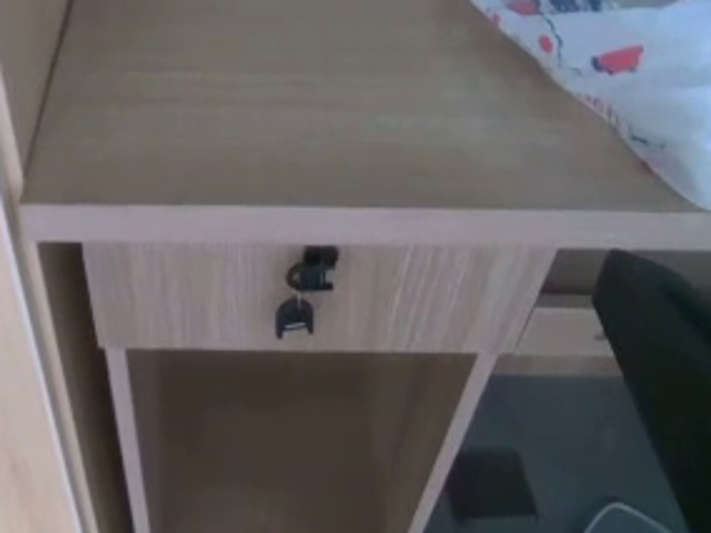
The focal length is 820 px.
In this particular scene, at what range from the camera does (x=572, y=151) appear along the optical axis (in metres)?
0.535

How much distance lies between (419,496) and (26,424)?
386 mm

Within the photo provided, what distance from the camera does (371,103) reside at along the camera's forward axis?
54.3cm

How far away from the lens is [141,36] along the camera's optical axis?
568mm

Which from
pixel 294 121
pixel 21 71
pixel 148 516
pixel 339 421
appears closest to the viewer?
pixel 21 71

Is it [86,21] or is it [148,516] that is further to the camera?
[148,516]

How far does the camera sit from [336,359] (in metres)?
1.119

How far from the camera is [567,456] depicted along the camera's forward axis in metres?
1.194

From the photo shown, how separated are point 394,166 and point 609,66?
0.131 m

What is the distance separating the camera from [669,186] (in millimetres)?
523

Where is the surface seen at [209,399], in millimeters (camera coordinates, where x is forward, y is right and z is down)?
(1036, -190, 173)

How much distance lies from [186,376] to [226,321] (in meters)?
0.537

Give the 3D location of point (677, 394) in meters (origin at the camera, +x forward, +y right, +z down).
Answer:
(0.115, 0.041, 0.017)

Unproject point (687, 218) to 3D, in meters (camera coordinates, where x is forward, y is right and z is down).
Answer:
(0.507, 0.183, -0.025)

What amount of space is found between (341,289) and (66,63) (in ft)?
0.783

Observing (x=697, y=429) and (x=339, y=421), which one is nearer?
(x=697, y=429)

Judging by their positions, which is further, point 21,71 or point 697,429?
point 21,71

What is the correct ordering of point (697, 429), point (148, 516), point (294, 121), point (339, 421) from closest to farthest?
point (697, 429) < point (294, 121) < point (148, 516) < point (339, 421)

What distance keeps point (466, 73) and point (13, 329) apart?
34.7 cm

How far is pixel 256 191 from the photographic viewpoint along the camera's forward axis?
470mm

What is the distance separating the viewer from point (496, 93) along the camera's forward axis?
568 millimetres

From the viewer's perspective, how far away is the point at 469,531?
1.102 meters

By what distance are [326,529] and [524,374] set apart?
45.3 cm
